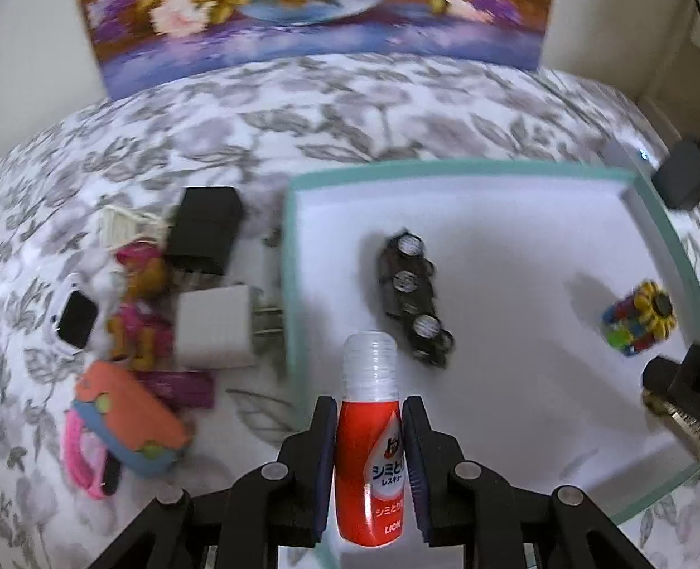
(1) depth of the orange case located at x=130, y=428
[millimetres]
Solution: 137 millimeters.
(2) Along the viewing direction, how far away is the colourful sunflower block toy located at x=641, y=321? [millimetres]
Solution: 140 millimeters.
(3) how about the surface at x=408, y=77, is it farther than 700 millimeters from the camera
Write 1 for yes and 0 for no.
Solution: 0
(4) What distance is the white charger located at x=219, y=326 from the camera at? [millimetres]
Solution: 164 millimeters.
(5) How far away does the black toy car located at x=415, y=298 sit from the point where this was shot? [millimetres]
Solution: 159 millimeters.
(6) Measure the straight-line distance from the black toy car located at x=415, y=298 to the white charger located at x=219, y=326. [millimetres]
Solution: 98 millimeters.
(7) Give the depth of the surface at x=459, y=384 relative to the camera. [millimetres]
Solution: 167 millimeters.
(8) Report the point-to-point distance between the smartwatch located at x=74, y=318 and the orange case located at x=130, y=428. [millimetres]
Solution: 101 millimeters.
